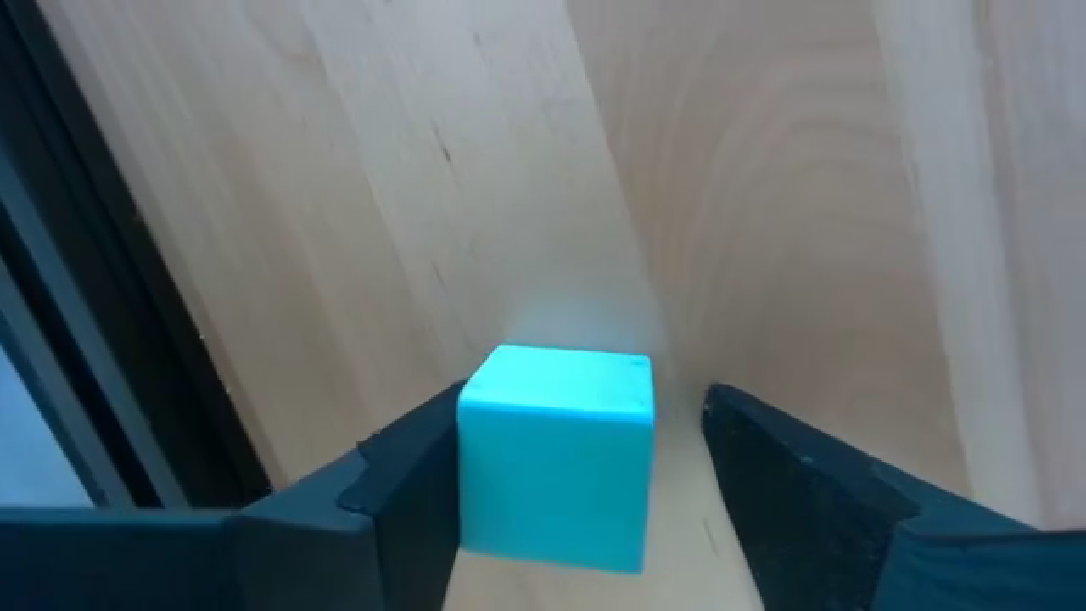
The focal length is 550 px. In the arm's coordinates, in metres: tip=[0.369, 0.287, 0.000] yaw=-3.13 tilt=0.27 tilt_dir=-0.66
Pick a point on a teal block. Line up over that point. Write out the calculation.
Teal block: pixel (557, 450)
Spot straight below the gripper: (599, 408)
Error right in the picture ≈ -0.003 m
Error up in the picture ≈ 0.004 m
Picture right, in the arm's axes = (cos(yaw), sin(yaw)) = (cos(-3.13), sin(-3.13)) = (-1.000, -0.012)
Picture up, in the arm's axes = (-sin(yaw), cos(yaw)) = (0.012, -1.000)
Move = error right × picture right + error up × picture up = -0.003 × (-1.000, -0.012) + 0.004 × (0.012, -1.000) = (0.003, -0.004) m
Target = tip + move = (0.369, 0.287) + (0.003, -0.004) = (0.372, 0.283) m
Length of the move = √(0.003² + (-0.004)²) = 0.005 m
Already lined up (within 0.02 m)? 0.005 < 0.02, so yes
